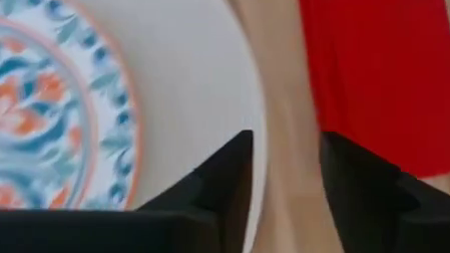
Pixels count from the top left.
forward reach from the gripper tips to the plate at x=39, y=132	2.4 inches
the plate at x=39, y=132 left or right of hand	left
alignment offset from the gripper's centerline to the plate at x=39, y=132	5.2 inches left and 1.0 inches down
